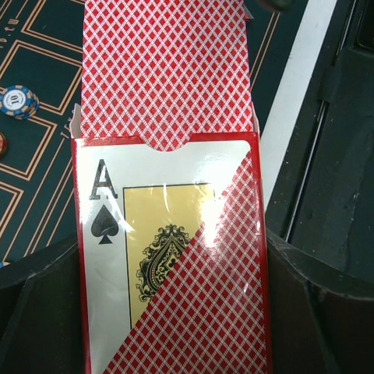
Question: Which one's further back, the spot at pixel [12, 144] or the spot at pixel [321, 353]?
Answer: spot at pixel [12, 144]

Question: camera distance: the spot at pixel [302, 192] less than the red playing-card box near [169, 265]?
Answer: No.

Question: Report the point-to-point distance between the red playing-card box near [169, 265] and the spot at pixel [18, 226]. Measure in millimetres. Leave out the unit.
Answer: 322

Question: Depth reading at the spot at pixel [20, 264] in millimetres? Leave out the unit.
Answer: 88

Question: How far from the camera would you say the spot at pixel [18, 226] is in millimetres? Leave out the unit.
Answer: 359

